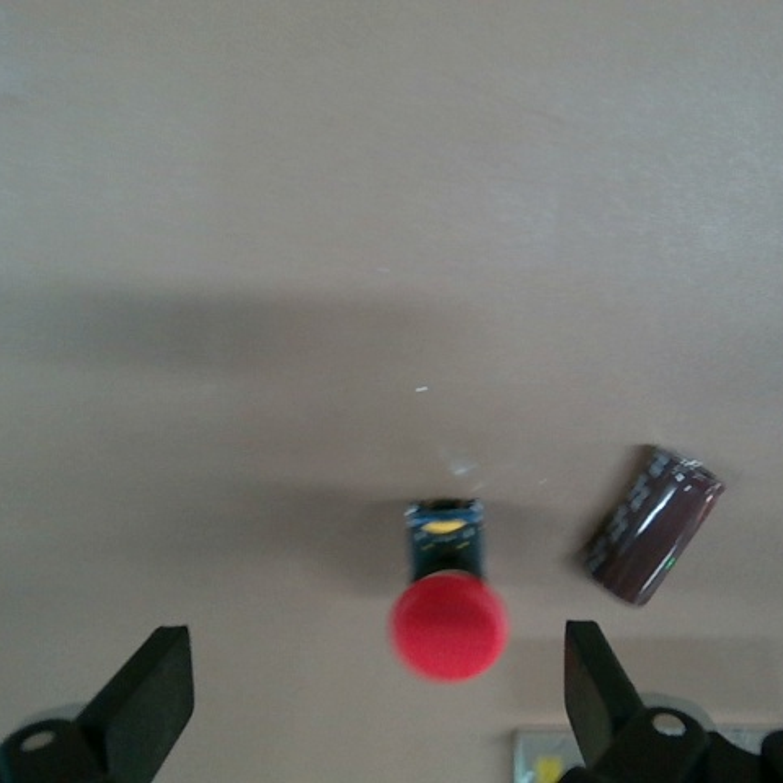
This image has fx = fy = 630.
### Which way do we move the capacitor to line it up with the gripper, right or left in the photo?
Left

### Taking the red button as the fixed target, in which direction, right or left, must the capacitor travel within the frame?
Left

